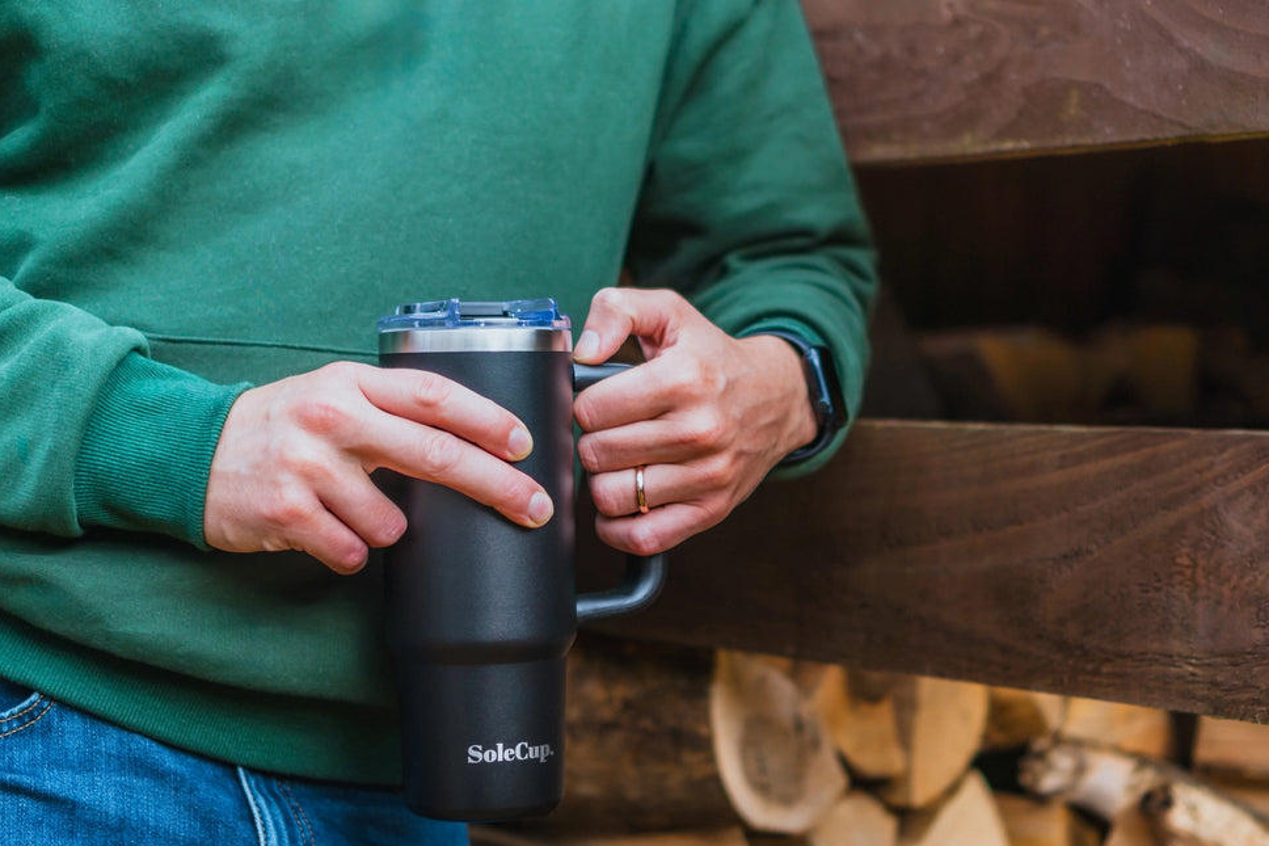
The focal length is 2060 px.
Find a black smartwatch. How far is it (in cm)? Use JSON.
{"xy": [816, 394], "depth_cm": 122.5}
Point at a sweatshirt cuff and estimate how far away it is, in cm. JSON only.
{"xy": [150, 449], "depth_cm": 102.5}
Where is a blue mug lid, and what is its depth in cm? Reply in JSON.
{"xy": [476, 315], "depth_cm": 102.3}
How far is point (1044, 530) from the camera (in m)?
1.30
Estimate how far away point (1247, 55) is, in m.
1.20
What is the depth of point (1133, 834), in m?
1.64
